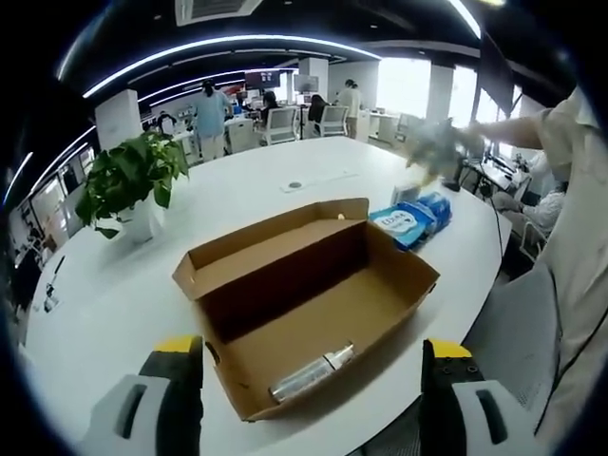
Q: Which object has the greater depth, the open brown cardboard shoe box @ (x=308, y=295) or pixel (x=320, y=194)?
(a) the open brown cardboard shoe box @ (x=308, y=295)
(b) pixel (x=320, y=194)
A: b
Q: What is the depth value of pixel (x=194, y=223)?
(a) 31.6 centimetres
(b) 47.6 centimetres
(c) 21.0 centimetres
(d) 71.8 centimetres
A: b
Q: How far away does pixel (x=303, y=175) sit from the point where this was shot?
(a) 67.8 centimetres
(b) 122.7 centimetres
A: a
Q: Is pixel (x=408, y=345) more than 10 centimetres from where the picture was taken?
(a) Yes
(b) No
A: a
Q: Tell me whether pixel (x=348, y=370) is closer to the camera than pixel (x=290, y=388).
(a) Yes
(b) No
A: b
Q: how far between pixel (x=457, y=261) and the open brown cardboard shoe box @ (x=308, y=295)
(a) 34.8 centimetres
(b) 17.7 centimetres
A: a
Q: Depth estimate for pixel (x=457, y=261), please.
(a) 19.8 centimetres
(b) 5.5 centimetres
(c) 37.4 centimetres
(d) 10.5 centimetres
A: c
